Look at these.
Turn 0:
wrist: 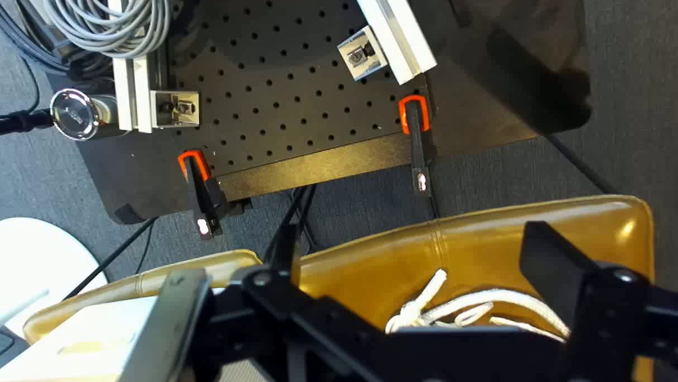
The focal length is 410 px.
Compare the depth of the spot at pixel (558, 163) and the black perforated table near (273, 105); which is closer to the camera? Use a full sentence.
Between the spot at pixel (558, 163) and the black perforated table near (273, 105), the one that comes first in depth is the black perforated table near (273, 105).
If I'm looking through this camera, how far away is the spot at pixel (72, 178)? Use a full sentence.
From the look of it, the spot at pixel (72, 178) is 145.0 cm from the camera.
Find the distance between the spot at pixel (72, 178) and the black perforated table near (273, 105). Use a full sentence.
The 3D distance between the spot at pixel (72, 178) and the black perforated table near (273, 105) comes to 127.5 cm.
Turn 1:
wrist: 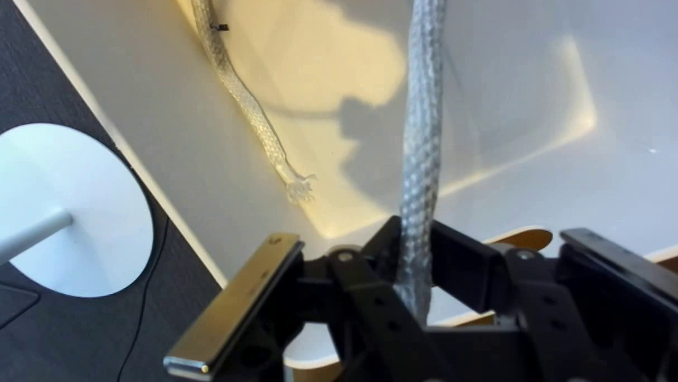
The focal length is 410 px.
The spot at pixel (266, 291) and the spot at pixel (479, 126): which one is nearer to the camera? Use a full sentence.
When the spot at pixel (266, 291) and the spot at pixel (479, 126) are compared by distance to the camera, the closer is the spot at pixel (266, 291).
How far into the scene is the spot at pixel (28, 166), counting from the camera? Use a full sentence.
Relative to the camera, the spot at pixel (28, 166) sits at a depth of 124.4 cm.
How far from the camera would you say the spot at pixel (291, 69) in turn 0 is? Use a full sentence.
The photo places the spot at pixel (291, 69) in turn 0 at a depth of 49.5 cm.
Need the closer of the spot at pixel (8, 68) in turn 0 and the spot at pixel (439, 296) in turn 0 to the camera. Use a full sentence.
Of the spot at pixel (8, 68) in turn 0 and the spot at pixel (439, 296) in turn 0, the shallower in depth is the spot at pixel (439, 296) in turn 0.
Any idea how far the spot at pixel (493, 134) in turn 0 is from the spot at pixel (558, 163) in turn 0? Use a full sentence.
Going straight from the spot at pixel (493, 134) in turn 0 to the spot at pixel (558, 163) in turn 0 covers 86.8 cm.
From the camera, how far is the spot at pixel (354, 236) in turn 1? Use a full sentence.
From where the picture was taken, the spot at pixel (354, 236) in turn 1 is about 38.7 cm away.
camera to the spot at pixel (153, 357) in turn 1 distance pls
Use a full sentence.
The photo places the spot at pixel (153, 357) in turn 1 at a depth of 143.6 cm.
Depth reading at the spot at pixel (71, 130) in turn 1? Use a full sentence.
The estimated depth of the spot at pixel (71, 130) in turn 1 from the camera is 119.0 cm.
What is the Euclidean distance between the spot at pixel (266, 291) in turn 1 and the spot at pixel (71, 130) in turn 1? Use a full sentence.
The straight-line distance between the spot at pixel (266, 291) in turn 1 and the spot at pixel (71, 130) in turn 1 is 133.6 cm.
